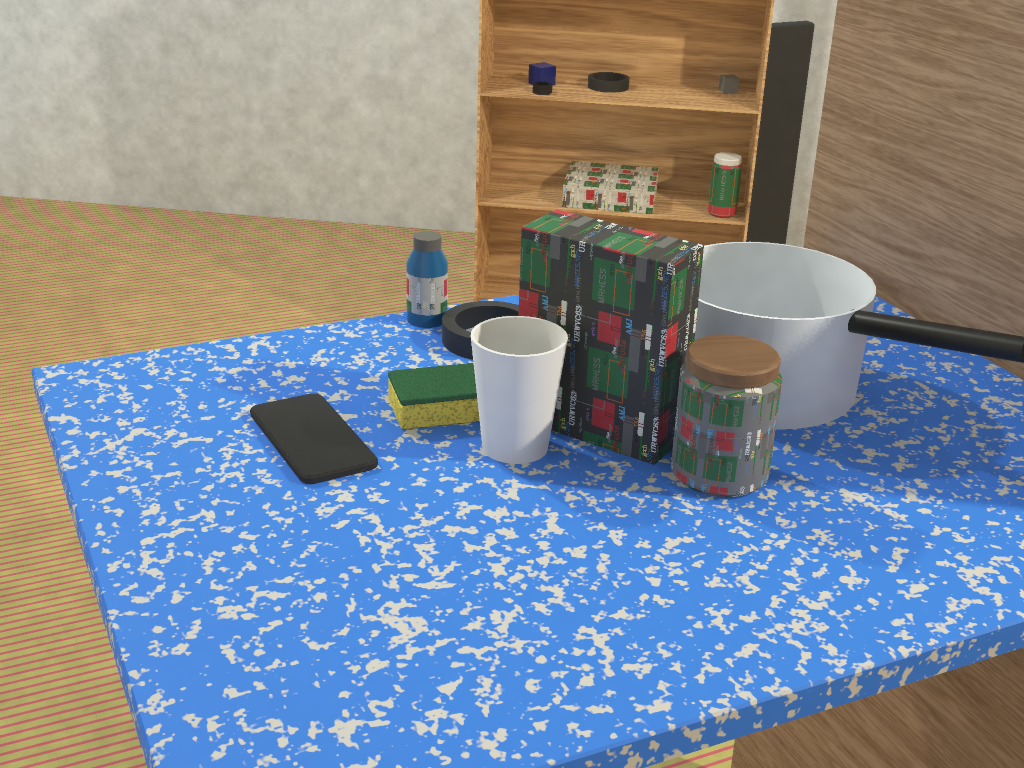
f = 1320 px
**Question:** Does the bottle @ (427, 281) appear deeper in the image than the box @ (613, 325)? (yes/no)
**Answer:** yes

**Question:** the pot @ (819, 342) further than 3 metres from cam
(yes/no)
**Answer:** no

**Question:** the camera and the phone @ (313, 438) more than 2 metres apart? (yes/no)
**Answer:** no

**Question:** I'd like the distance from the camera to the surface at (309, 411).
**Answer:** 1.24 metres

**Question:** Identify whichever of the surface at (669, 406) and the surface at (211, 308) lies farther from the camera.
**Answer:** the surface at (211, 308)

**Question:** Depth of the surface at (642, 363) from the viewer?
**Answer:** 1.15 metres

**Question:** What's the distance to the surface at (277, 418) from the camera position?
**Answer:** 1.22 metres

